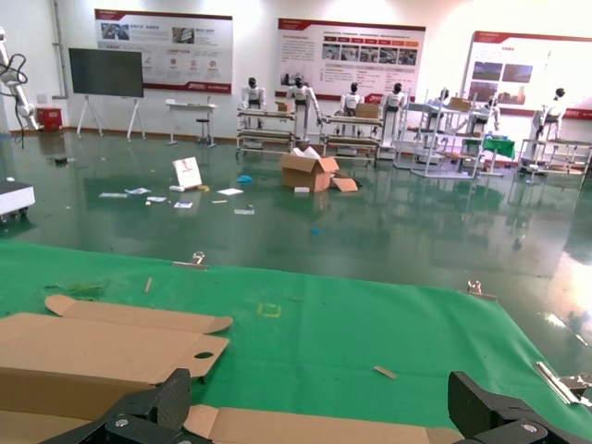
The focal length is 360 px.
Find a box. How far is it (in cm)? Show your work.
Location: (301, 171)
Opposite edges: (281, 170), (330, 175)
Apparent size = √((330 - 281)² + (175 - 170)²) = 49 px
Real size ≈ 59.5 cm
Distance = focal length · real size / apparent size = 360 · 59.5 / 49 = 437.1 cm
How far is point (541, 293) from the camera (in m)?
2.203
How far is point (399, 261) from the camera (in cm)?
263.1
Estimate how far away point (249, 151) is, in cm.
641.3
